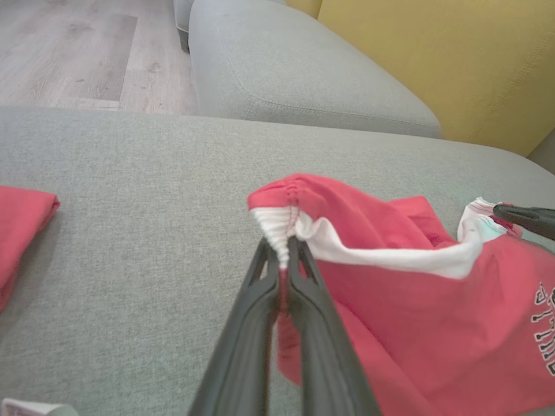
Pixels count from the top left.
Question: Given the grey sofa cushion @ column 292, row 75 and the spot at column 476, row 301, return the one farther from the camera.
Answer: the grey sofa cushion @ column 292, row 75

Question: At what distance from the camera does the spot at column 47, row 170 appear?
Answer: 22.2 centimetres

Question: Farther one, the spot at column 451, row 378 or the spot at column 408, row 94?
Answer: the spot at column 408, row 94

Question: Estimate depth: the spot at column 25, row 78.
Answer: 100.9 centimetres

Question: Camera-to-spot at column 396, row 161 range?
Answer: 36.8 centimetres

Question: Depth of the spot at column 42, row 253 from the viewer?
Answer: 17.3 centimetres

